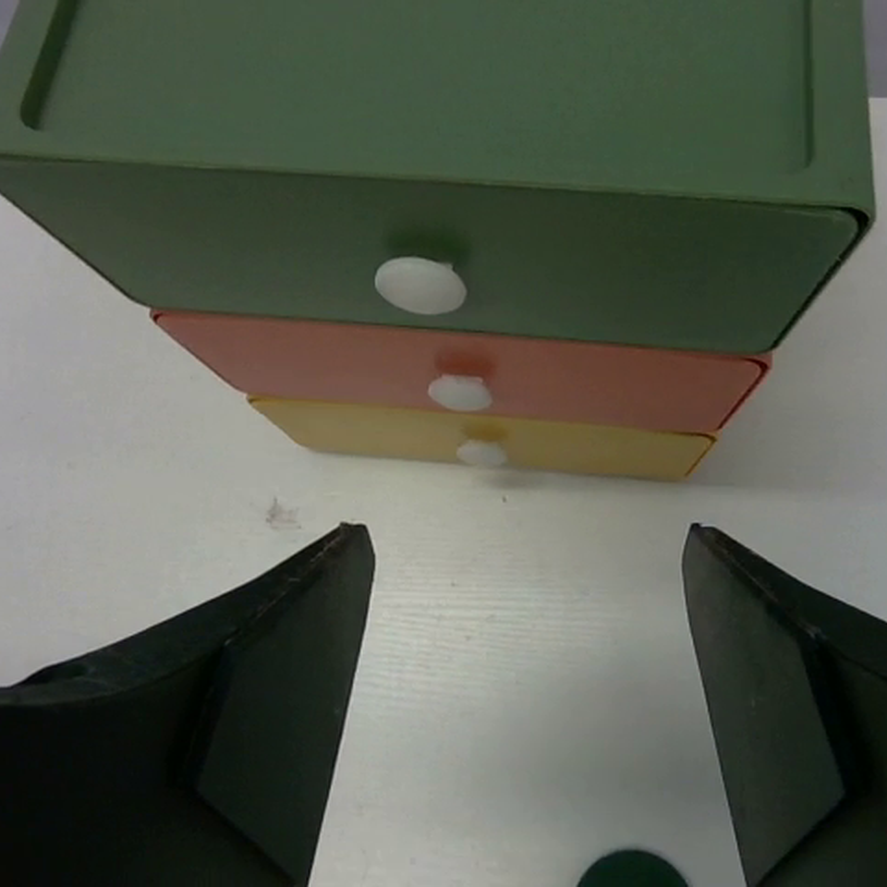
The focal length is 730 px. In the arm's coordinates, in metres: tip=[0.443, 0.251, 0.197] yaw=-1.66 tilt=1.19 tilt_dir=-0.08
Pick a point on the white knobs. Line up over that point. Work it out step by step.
White knobs: at (420, 279)
Where the gripper would land: (546, 623)
Error right in the image ~ -0.025 m
Error up in the image ~ 0.065 m
Image right, in the arm's axes = (cos(yaw), sin(yaw)) = (cos(-1.66), sin(-1.66)) = (-0.089, -0.996)
Image up, in the arm's axes = (-sin(yaw), cos(yaw)) = (0.996, -0.089)
Move = error right * image right + error up * image up = -0.025 * (-0.089, -0.996) + 0.065 * (0.996, -0.089) = (0.067, 0.019) m
New position = tip + move = (0.443, 0.251) + (0.067, 0.019) = (0.510, 0.270) m
Length of the move = sqrt(0.067**2 + 0.019**2) = 0.070 m
Already lined up (within 0.02 m)? 0.070 >= 0.02, so no
